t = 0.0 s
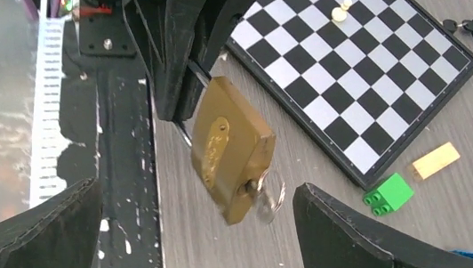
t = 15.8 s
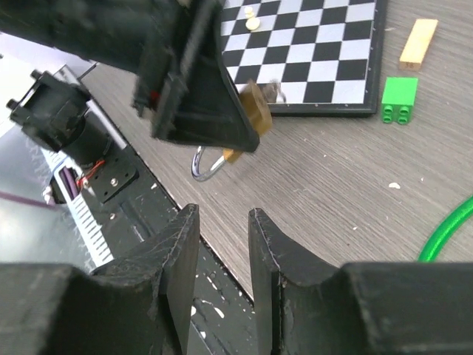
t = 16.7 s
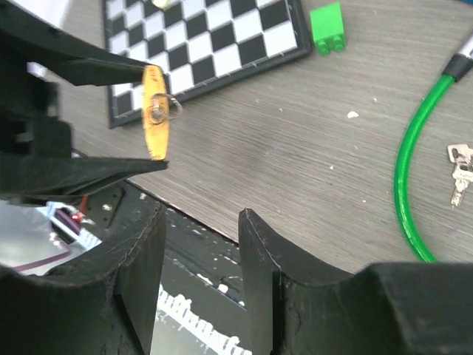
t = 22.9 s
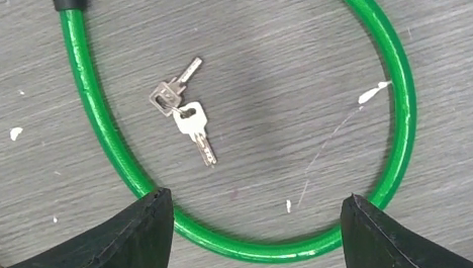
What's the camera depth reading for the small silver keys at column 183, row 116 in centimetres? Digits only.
27.1
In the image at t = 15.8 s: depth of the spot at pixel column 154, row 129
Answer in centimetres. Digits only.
21.5
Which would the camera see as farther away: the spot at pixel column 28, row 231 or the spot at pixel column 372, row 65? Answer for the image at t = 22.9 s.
spot at pixel column 28, row 231
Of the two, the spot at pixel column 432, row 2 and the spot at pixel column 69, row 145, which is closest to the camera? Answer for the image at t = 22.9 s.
spot at pixel column 432, row 2
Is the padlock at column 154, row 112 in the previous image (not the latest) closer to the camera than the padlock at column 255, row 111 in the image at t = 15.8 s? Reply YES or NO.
YES
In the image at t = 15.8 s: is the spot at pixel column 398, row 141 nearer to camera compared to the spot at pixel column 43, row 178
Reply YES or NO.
YES
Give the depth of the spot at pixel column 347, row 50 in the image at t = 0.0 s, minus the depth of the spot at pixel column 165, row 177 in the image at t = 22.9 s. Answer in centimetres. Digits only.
26.3
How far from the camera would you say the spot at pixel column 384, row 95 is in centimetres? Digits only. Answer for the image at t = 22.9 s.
25.4
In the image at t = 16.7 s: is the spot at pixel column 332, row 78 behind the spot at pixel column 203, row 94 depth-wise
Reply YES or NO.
NO
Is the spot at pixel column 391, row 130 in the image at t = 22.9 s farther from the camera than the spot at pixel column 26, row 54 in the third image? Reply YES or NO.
YES
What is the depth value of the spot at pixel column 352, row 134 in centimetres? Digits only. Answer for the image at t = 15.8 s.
38.2
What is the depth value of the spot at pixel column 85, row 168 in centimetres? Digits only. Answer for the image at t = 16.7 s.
19.9
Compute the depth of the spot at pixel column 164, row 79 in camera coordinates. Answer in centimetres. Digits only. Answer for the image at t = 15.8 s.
21.1
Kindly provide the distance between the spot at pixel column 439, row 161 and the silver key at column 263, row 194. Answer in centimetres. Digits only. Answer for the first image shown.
40.6
